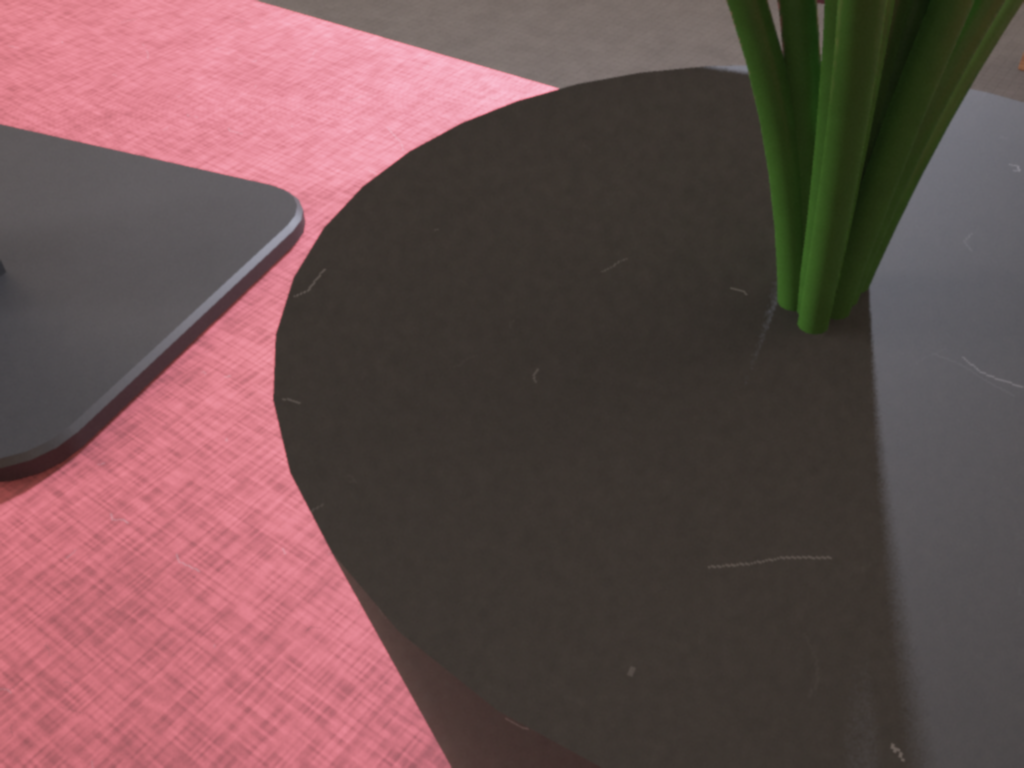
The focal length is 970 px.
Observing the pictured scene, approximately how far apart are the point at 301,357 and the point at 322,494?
0.024 m

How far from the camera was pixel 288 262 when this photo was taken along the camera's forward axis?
37.5cm

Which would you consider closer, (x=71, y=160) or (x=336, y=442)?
(x=336, y=442)

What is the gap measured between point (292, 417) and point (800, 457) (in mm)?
60

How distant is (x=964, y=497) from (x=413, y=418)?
0.063 metres

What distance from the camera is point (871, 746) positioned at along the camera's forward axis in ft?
0.278

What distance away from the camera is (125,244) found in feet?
1.213

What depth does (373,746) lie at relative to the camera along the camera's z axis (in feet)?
0.747

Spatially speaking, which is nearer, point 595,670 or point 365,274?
point 595,670

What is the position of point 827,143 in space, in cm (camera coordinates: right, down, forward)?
(3.2, -2.5, 9.9)

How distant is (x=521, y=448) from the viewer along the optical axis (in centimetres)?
11.3

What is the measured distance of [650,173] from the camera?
0.158 m

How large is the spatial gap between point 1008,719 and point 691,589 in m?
0.030

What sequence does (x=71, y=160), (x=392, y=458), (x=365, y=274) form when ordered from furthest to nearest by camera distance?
(x=71, y=160) → (x=365, y=274) → (x=392, y=458)

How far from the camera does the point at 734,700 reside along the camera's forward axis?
0.290ft

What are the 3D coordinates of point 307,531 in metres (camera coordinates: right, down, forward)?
(-0.058, 0.042, 0.276)

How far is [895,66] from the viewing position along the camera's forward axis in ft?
0.347

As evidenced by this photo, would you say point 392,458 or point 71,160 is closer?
point 392,458

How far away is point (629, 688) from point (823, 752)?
18 mm

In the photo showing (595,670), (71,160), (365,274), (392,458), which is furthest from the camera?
(71,160)

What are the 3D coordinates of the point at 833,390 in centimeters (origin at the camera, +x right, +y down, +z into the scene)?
(3.9, 0.1, 11.9)

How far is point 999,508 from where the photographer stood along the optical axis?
0.104 m

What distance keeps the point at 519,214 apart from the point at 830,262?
0.171 feet
